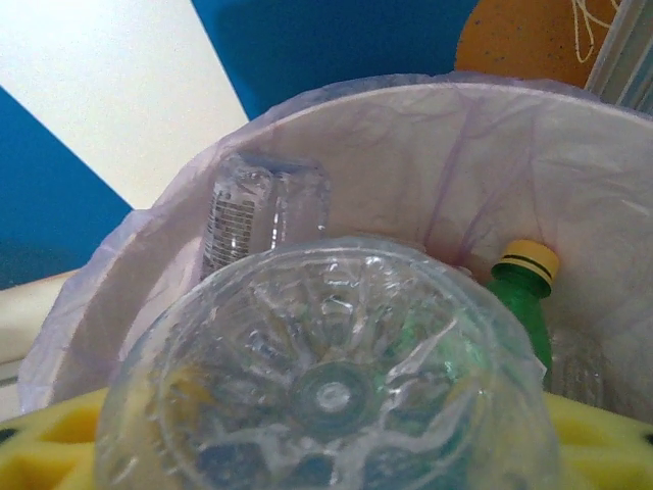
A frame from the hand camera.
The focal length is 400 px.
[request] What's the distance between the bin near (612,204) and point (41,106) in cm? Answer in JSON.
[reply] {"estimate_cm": 31.3}
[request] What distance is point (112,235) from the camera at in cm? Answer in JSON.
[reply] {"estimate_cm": 16.6}
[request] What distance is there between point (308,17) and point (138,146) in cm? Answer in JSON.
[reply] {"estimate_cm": 14.6}
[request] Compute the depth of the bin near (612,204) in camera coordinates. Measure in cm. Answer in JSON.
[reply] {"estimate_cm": 17.4}
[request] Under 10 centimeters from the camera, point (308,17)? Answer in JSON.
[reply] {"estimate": false}
